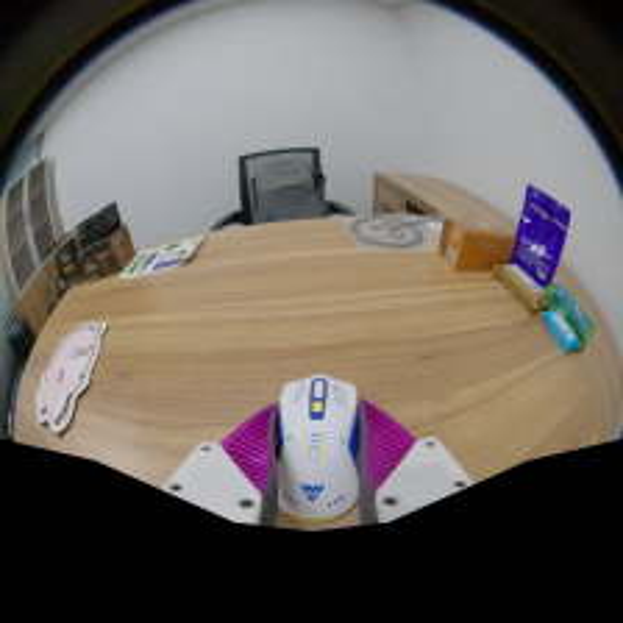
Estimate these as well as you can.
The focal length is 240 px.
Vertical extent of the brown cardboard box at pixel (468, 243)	7.7 centimetres.
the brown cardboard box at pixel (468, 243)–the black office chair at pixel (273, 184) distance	91.7 centimetres.
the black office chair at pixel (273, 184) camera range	99.3 centimetres.
